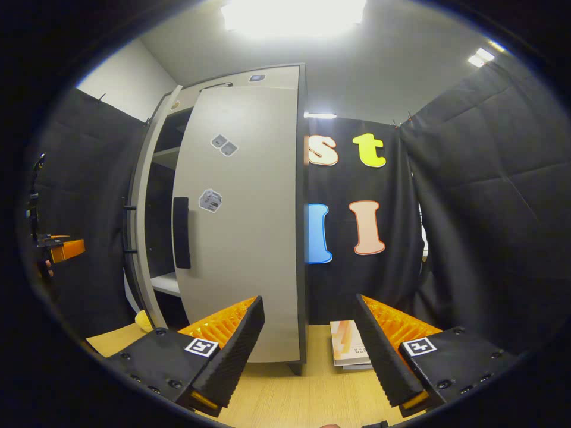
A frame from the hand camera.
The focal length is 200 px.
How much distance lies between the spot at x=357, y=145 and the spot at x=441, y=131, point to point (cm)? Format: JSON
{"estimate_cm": 49.9}
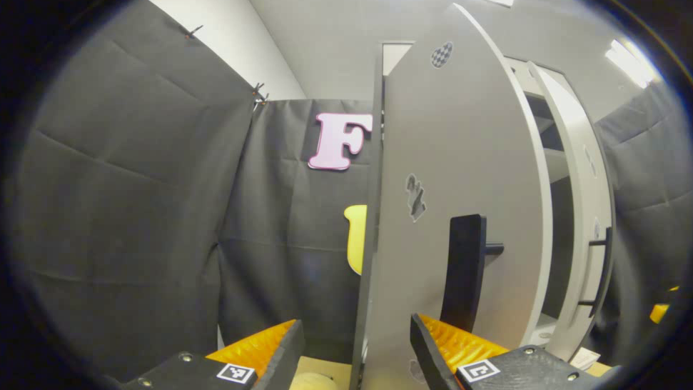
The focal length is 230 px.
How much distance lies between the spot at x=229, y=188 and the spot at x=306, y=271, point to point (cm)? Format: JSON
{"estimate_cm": 52.7}
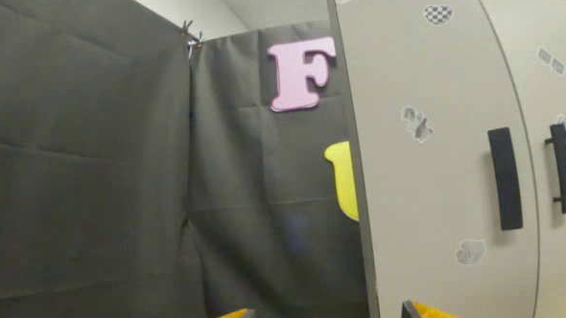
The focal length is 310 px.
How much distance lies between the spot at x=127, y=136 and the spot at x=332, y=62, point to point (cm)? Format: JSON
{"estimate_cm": 81.2}
